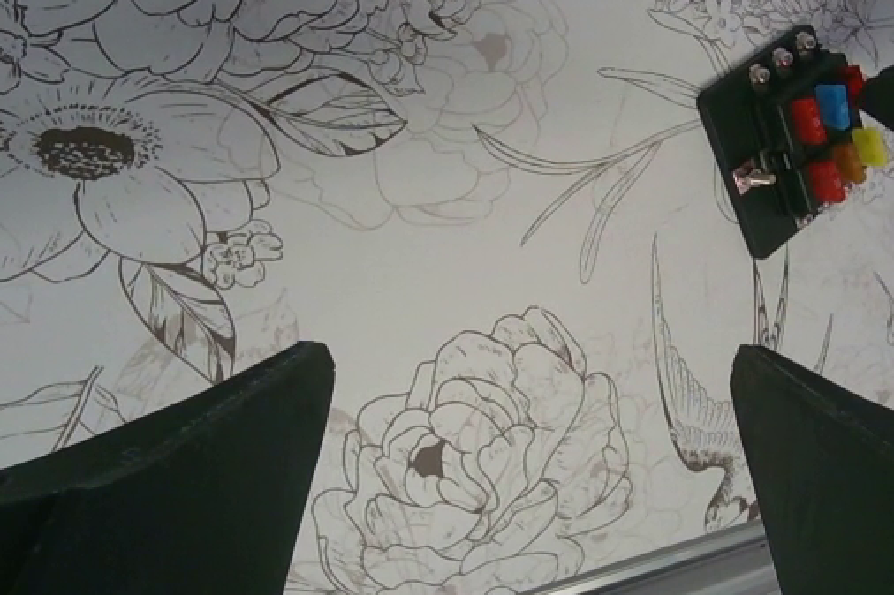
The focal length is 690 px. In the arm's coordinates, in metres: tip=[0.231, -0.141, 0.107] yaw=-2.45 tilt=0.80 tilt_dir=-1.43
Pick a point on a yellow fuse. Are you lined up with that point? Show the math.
Yellow fuse: at (868, 140)
Where the gripper would land if lowered vertically: (375, 268)
Error right in the picture: about 0.214 m
Error up in the picture: about 0.041 m
Picture right, in the arm's axes = (cos(yaw), sin(yaw)) = (cos(-2.45), sin(-2.45)) = (-0.770, -0.638)
Picture up, in the arm's axes = (-sin(yaw), cos(yaw)) = (0.638, -0.770)
Move = error right * picture right + error up * picture up = 0.214 * (-0.770, -0.638) + 0.041 * (0.638, -0.770) = (-0.139, -0.168) m
New position = tip + move = (0.231, -0.141) + (-0.139, -0.168) = (0.092, -0.309) m
Distance to move = sqrt((-0.139)^2 + (-0.168)^2) = 0.218 m
Lined up (within 0.02 m)? 0.218 >= 0.02, so no
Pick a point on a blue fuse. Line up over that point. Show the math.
Blue fuse: at (833, 103)
Where the gripper would land if lowered vertically: (375, 268)
Error right in the picture: about 0.188 m
Error up in the picture: about 0.057 m
Picture right, in the arm's axes = (cos(yaw), sin(yaw)) = (cos(-2.45), sin(-2.45)) = (-0.770, -0.638)
Picture up, in the arm's axes = (-sin(yaw), cos(yaw)) = (0.638, -0.770)
Move = error right * picture right + error up * picture up = 0.188 * (-0.770, -0.638) + 0.057 * (0.638, -0.770) = (-0.108, -0.164) m
New position = tip + move = (0.231, -0.141) + (-0.108, -0.164) = (0.123, -0.305) m
Distance to move = sqrt((-0.108)^2 + (-0.164)^2) = 0.196 m
Lined up before the move (within 0.02 m)? 0.196 >= 0.02, so no
